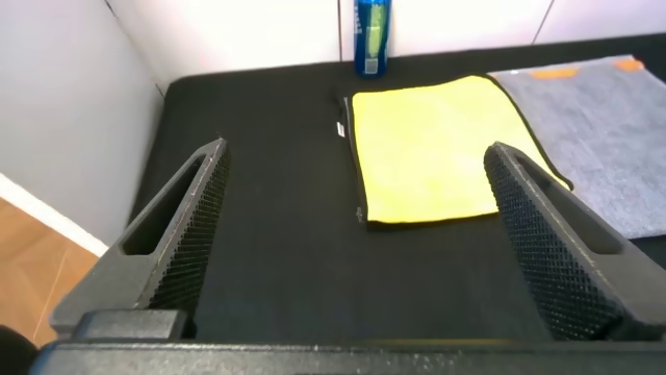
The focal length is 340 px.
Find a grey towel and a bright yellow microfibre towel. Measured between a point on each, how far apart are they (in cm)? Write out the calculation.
Grey towel: pixel (593, 110), depth ≈ 58.3 cm
Bright yellow microfibre towel: pixel (427, 128), depth ≈ 57.6 cm
Gap in the image plane ≈ 29.7 cm
Depth gap = 58.3 − 57.6 = 0.7 cm
Straight-line distance = √(gap in the image plane² + depth gap²) = √(29.7² + 0.7²) = 29.7 cm
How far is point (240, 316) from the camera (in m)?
0.423
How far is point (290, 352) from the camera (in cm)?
5.1
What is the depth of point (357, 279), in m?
0.442
